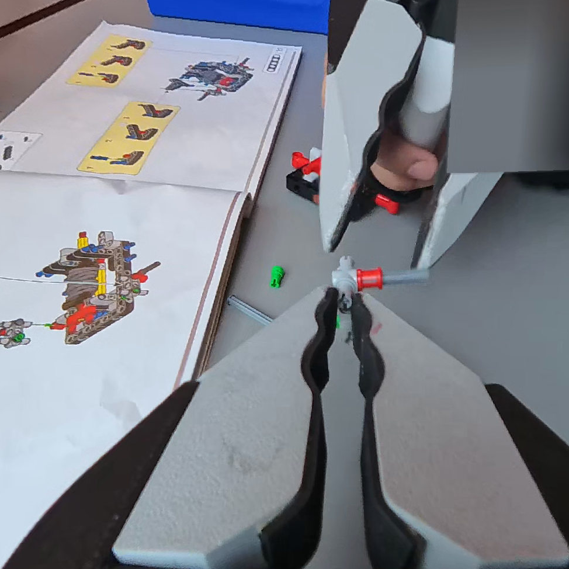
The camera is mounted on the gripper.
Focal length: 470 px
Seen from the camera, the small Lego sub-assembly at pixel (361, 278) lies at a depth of 147 mm.
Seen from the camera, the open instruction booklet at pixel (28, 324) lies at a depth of 238 mm.
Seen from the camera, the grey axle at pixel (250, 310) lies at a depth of 245 mm.
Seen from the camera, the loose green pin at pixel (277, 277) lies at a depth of 261 mm.
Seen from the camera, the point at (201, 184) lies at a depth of 323 mm.
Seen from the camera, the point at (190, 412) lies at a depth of 89 mm.
